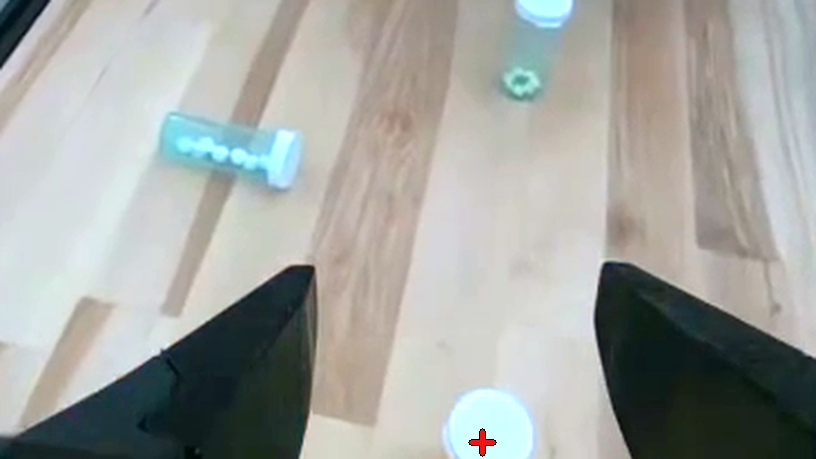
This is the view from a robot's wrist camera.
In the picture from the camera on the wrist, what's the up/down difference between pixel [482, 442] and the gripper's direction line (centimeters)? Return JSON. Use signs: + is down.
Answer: {"down_cm": 9.9}
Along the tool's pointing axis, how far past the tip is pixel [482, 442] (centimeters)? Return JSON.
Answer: {"answer_cm": 8.1}
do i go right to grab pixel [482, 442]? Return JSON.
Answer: {"answer": true}
